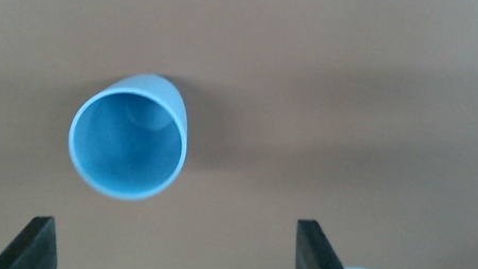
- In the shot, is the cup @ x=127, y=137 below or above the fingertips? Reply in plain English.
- The cup @ x=127, y=137 appears above the fingertips in the shot.
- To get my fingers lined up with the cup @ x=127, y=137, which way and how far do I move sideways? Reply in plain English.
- Compared with the fingertips, the cup @ x=127, y=137 sits off to the side by 0.057 m left.
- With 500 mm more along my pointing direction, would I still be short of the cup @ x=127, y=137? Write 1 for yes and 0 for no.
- 0
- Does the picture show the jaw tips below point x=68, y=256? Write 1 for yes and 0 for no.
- 0.
